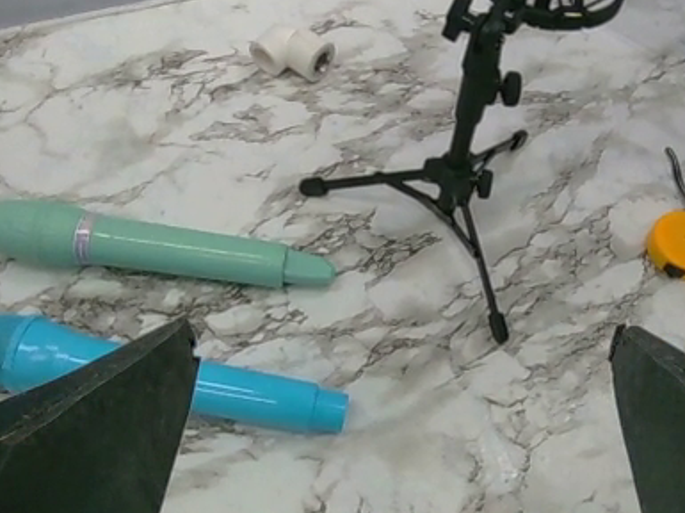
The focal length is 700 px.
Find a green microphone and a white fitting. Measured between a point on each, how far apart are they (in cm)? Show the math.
Green microphone: pixel (57, 234), depth: about 46.5 cm
White fitting: pixel (282, 50), depth: about 59.3 cm
Gap in the image plane: about 20.2 cm
Depth gap = 59.3 - 46.5 = 12.8 cm
Total distance = sqrt(gap in the image plane^2 + depth gap^2) = sqrt(20.2^2 + 12.8^2) = 23.9 cm
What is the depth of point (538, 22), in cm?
42.0
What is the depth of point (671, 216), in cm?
56.4
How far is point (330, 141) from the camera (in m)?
0.586
